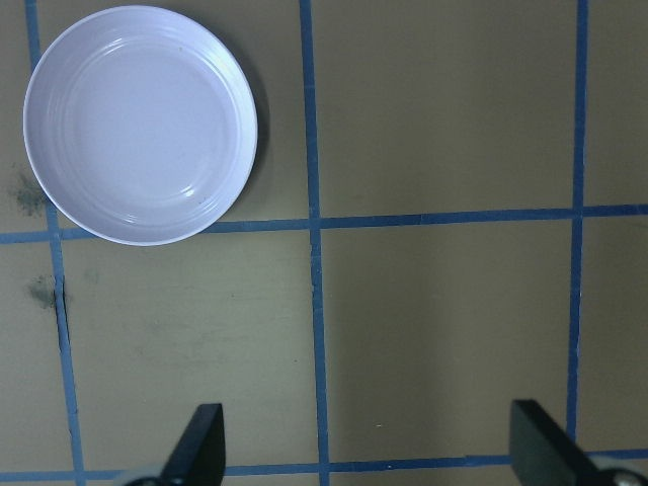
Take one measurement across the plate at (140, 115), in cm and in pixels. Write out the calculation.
True span ≈ 19.6 cm
Edge pixels: (23, 125), (256, 125)
Span in the image = 256 - 23 = 233 px
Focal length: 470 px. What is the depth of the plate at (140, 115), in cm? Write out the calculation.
Distance from the camera = focal length × true span / span in the image = 470 × 19.6 / 233 = 39.5 cm
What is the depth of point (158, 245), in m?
0.429
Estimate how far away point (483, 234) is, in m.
0.427
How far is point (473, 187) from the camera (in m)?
0.422
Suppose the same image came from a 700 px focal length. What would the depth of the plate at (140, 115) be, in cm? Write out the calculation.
Distance from the camera = focal length × true span / span in the image = 700 × 19.6 / 233 = 58.9 cm
